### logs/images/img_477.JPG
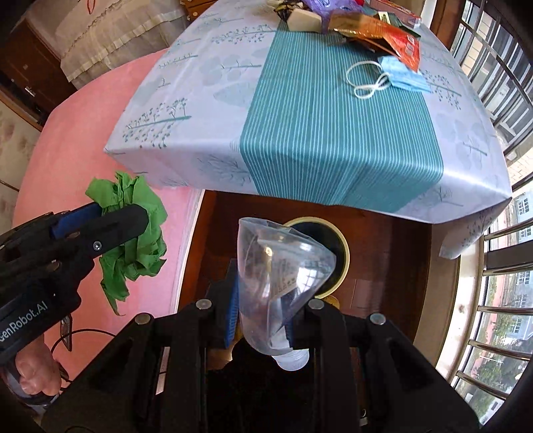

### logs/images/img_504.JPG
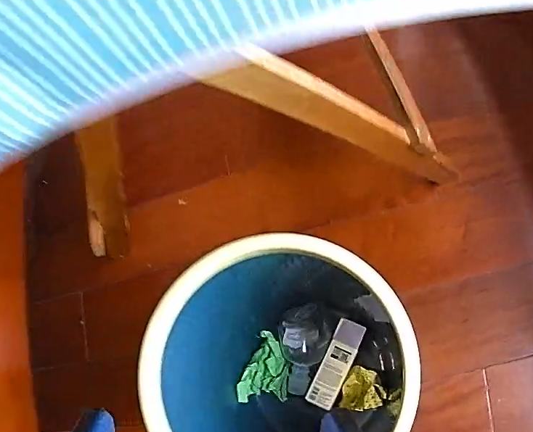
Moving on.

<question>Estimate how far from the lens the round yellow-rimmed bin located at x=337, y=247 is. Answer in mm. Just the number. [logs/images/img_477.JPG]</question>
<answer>604</answer>
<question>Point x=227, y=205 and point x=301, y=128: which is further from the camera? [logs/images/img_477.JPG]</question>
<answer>point x=227, y=205</answer>
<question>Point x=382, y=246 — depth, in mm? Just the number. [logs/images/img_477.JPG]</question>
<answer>733</answer>
